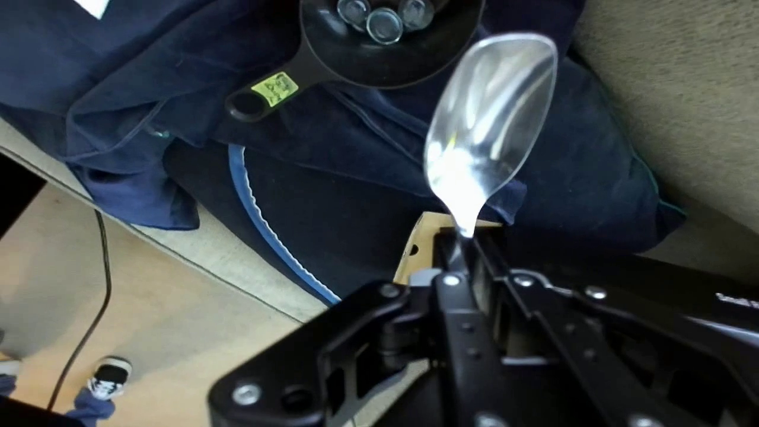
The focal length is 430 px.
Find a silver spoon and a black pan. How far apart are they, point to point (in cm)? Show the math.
Silver spoon: pixel (488, 112), depth ≈ 14.9 cm
Black pan: pixel (409, 71), depth ≈ 24.5 cm
Difference in the image plane ≈ 5.1 cm
Depth difference = 24.5 - 14.9 = 9.6 cm
Distance = √(difference in the image plane² + depth difference²) = √(5.1² + 9.6²) = 10.9 cm
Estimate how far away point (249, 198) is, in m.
0.382
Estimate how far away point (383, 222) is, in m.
0.362
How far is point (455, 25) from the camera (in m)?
0.227
